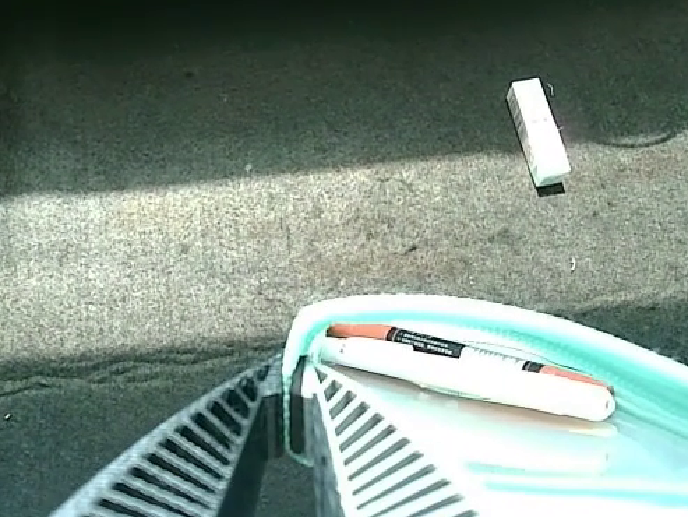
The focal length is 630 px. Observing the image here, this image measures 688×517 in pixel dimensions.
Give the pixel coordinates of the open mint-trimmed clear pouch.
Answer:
(681, 475)

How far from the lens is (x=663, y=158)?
12.57 inches

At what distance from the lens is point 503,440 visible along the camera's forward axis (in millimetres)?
136

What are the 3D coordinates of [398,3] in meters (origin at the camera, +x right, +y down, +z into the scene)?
(0.029, -0.135, 0.346)

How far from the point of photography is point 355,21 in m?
0.34

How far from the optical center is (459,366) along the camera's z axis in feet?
0.45

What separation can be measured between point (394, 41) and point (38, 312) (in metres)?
0.23

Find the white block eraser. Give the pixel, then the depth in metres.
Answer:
(537, 133), 0.324 metres

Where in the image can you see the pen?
[427,344]

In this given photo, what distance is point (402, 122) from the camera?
0.33 metres

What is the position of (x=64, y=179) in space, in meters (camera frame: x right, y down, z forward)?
(-0.142, -0.040, 0.327)

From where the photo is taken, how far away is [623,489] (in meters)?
0.13

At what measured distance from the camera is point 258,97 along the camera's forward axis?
335 mm

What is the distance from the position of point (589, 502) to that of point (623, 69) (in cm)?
26.4

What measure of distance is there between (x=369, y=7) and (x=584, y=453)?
277 mm

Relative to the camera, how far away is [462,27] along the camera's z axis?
13.43 inches

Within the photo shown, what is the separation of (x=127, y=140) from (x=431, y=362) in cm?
24.9
